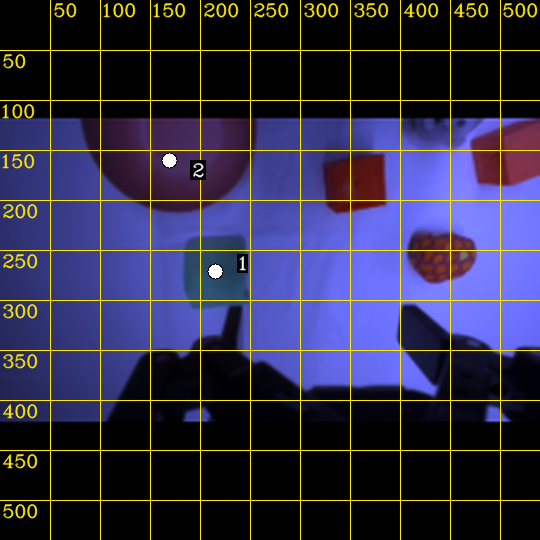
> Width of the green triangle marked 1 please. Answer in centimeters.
Approximately 8 centimetres.
